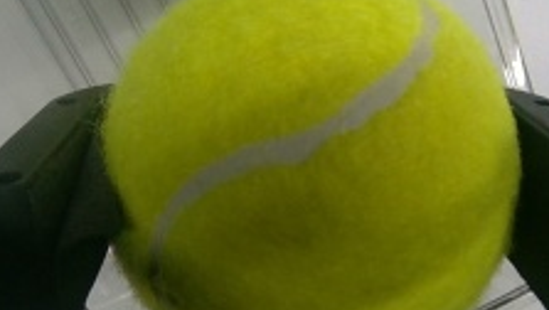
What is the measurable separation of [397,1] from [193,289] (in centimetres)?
5.5

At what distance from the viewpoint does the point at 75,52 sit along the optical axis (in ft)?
0.506

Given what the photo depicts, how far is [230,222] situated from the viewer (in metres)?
0.077

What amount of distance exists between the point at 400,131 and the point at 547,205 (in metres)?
0.033

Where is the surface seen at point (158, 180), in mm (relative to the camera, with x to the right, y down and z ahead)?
(-17, 4, 81)

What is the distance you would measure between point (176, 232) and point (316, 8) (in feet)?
0.130

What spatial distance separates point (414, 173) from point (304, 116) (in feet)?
0.057

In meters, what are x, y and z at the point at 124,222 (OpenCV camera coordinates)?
(-0.024, 0.011, 0.086)

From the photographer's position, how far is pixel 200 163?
77mm

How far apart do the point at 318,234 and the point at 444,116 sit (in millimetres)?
25

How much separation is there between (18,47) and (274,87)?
0.110m

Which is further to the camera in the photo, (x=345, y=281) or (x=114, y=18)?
(x=114, y=18)

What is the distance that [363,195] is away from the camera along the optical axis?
7.3cm

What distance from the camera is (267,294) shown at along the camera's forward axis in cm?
7.9

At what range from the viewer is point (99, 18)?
154mm

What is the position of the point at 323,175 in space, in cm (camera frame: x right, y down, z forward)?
(0.7, 0.3, 7.3)

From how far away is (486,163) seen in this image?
0.265 ft

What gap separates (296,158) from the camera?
0.073 meters

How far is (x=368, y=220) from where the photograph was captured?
0.074m

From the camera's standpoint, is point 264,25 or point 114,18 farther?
point 114,18

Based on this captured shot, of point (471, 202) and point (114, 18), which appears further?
point (114, 18)
